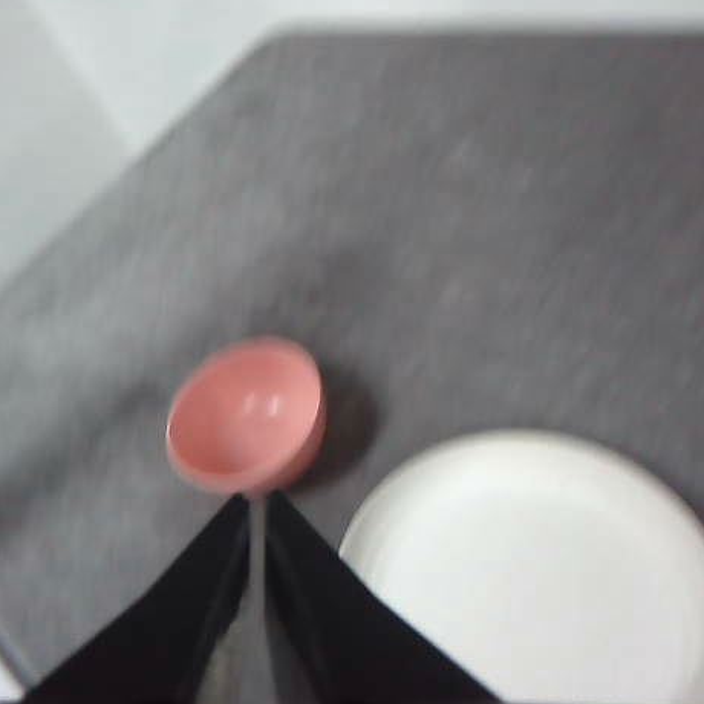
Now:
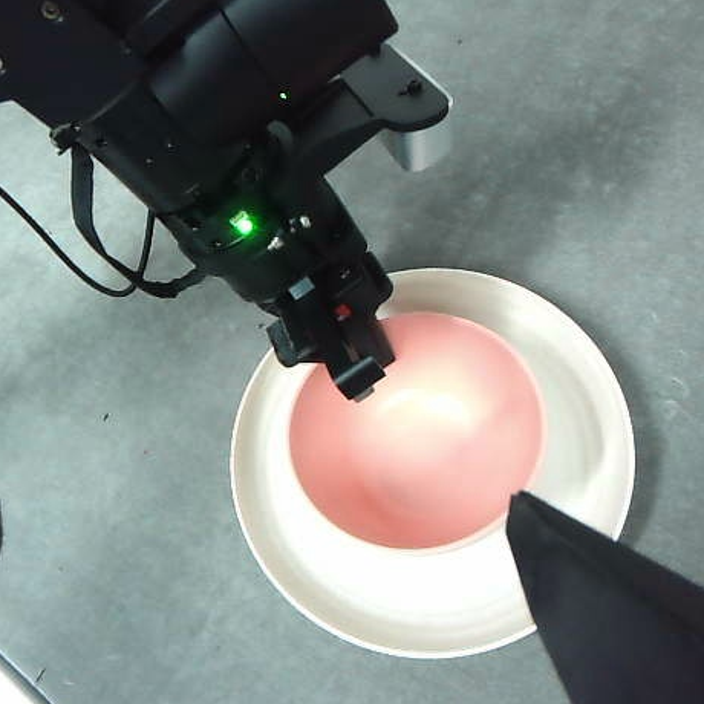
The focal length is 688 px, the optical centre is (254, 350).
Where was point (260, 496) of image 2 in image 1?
hidden
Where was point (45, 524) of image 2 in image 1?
hidden
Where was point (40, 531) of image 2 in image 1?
hidden
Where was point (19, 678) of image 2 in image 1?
out of view
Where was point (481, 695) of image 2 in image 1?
out of view
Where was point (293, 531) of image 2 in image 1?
hidden
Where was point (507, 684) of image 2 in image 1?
out of view
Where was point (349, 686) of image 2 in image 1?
out of view
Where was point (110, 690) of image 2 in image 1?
out of view
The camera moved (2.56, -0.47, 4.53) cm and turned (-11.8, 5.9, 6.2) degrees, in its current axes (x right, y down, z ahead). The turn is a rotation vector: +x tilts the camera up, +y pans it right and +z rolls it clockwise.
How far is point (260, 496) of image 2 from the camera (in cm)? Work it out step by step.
In image 1: hidden, so can't triangulate
Depth ≈ 38.4 cm
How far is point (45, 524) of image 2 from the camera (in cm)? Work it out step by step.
In image 1: hidden, so can't triangulate
Depth ≈ 44.7 cm
